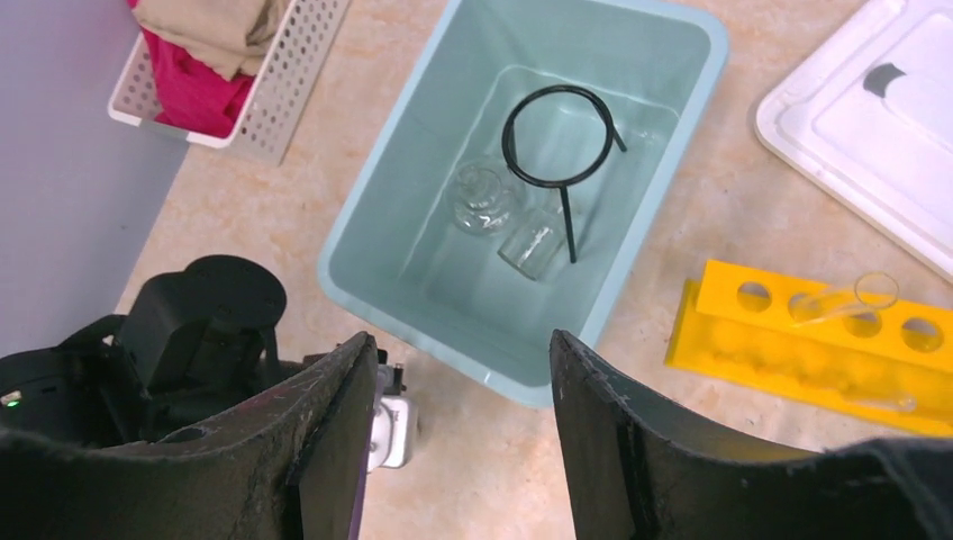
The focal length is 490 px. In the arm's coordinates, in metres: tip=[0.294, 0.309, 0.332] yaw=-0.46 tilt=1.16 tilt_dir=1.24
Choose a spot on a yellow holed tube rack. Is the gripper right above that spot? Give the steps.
Yellow holed tube rack: pixel (855, 383)
Where the gripper would land: (567, 386)
Offset right in the picture: about 0.221 m
Offset up in the picture: about -0.001 m
Picture right, in the arm's axes = (cos(yaw), sin(yaw)) = (cos(-0.46), sin(-0.46)) = (0.896, -0.444)
Picture up, in the arm's axes = (-sin(yaw), cos(yaw)) = (0.444, 0.896)
Move = offset right * picture right + offset up * picture up = 0.221 * (0.896, -0.444) + (-0.001) * (0.444, 0.896) = (0.198, -0.099) m
Target = tip + move = (0.294, 0.309) + (0.198, -0.099) = (0.492, 0.210) m
Distance to move = sqrt(0.198^2 + (-0.099)^2) = 0.221 m
Lined up (within 0.02 m)? 0.221 >= 0.02, so no
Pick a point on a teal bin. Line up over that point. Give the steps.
Teal bin: pixel (418, 276)
Where the gripper would land: (567, 386)
Offset right in the picture: about -0.137 m
Offset up in the picture: about 0.106 m
Picture right, in the arm's axes = (cos(yaw), sin(yaw)) = (cos(-0.46), sin(-0.46)) = (0.896, -0.444)
Picture up, in the arm's axes = (-sin(yaw), cos(yaw)) = (0.444, 0.896)
Move = offset right * picture right + offset up * picture up = -0.137 * (0.896, -0.444) + 0.106 * (0.444, 0.896) = (-0.076, 0.156) m
Target = tip + move = (0.294, 0.309) + (-0.076, 0.156) = (0.218, 0.465) m
Distance to move = sqrt((-0.076)^2 + 0.156^2) = 0.174 m
Lined up before the move (within 0.02 m)? 0.174 >= 0.02, so no
